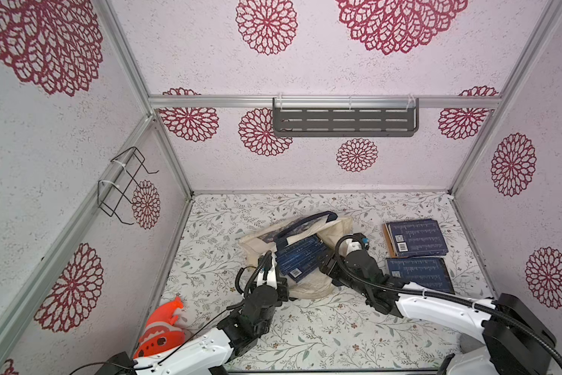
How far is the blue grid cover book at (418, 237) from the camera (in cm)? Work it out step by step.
Opposite edges: (392, 238), (444, 236)
True span ~ 18.9 cm
Apparent span = sqrt((444 - 392)**2 + (238 - 236)**2) = 52 px
Focal length ~ 280 px
Distance = focal length * true span / apparent span = 280 * 18.9 / 52 = 101.8 cm
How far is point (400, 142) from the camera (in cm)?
110.3
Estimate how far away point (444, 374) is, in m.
0.65
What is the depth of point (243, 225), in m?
1.12
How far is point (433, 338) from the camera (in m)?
0.85
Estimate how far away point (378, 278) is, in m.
0.66
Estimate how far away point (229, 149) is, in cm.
110.8
